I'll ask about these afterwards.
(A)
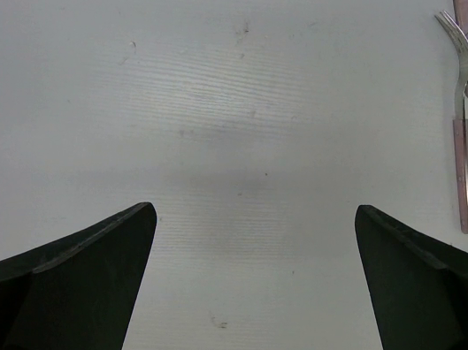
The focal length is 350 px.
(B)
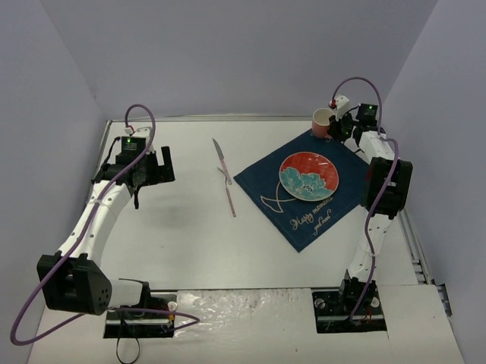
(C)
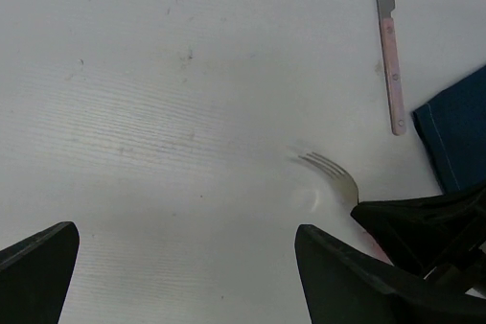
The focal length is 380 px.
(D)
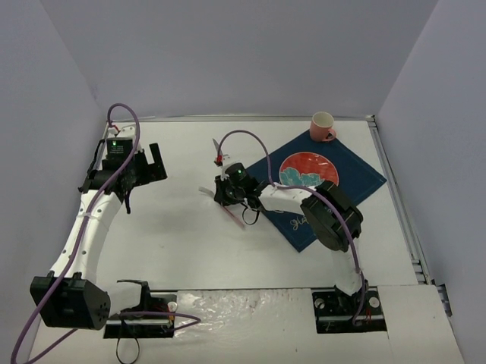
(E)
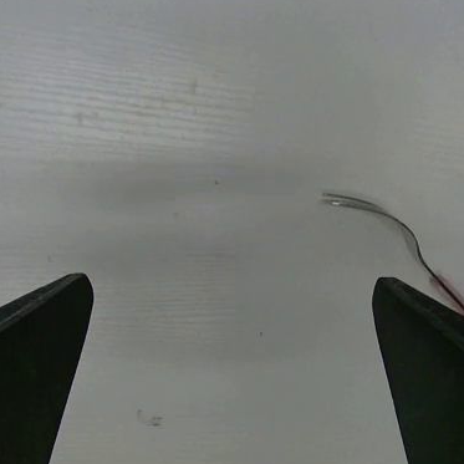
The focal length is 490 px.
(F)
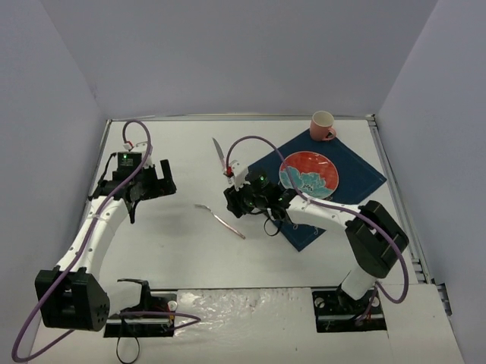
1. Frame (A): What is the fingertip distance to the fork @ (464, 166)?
about 274 millimeters
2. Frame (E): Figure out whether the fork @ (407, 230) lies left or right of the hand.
right
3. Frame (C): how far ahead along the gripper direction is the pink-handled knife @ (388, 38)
about 265 millimeters
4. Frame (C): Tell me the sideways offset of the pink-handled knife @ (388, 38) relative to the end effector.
right 189 millimeters
